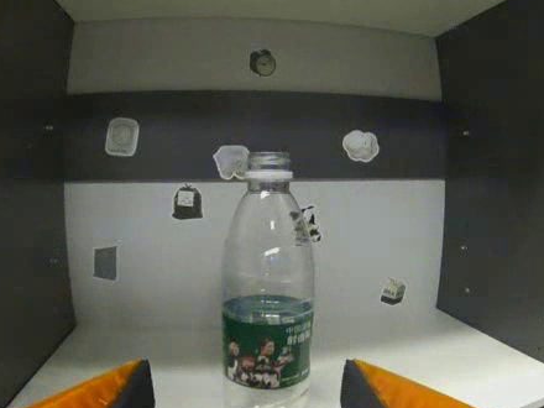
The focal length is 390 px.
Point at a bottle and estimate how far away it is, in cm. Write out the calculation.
Position in the image: (270, 272)
Edges: (222, 296), (313, 297)
Size in the image = √((313 - 222)² + (297 - 296)²) = 91 px
Real size ≈ 5.6 cm
Depth = focal length × real size / size in the image = 390 × 5.6 / 91 = 24.0 cm
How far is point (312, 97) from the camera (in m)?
0.457
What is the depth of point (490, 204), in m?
0.391
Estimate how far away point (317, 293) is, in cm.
47.4
